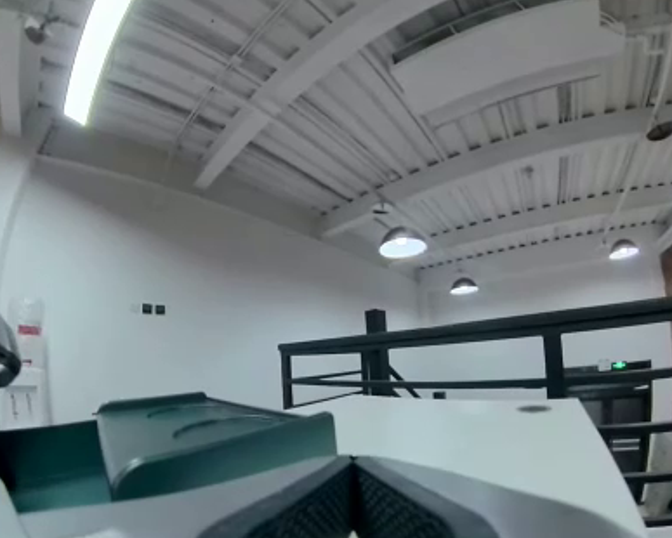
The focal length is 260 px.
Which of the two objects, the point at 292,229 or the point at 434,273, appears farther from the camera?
the point at 434,273

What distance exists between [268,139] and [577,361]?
16.450 ft

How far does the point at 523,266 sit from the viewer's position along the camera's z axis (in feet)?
14.132

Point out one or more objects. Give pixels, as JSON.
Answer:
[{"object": "lid", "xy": [217, 424]}]

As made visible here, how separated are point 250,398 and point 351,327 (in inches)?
72.06

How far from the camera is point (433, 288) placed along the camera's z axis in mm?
5347

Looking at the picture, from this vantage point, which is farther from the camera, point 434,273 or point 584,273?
point 434,273

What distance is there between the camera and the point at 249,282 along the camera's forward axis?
2668mm

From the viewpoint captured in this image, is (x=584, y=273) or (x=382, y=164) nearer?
(x=382, y=164)

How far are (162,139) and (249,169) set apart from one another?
901mm

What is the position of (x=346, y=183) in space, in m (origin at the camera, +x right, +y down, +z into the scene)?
(0.110, -0.990, 3.059)

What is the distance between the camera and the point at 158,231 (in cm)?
215.2

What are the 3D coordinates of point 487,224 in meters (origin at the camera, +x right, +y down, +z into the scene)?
(2.334, -0.785, 3.812)

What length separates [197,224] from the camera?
2.430 m

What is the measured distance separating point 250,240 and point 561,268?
5.079m

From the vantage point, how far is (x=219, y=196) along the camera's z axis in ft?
8.681

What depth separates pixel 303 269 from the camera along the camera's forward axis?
330.9cm

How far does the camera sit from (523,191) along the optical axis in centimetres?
303.7
